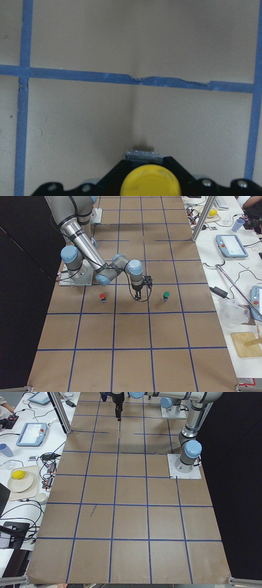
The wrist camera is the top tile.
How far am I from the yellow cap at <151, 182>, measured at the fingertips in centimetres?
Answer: 4.0 centimetres
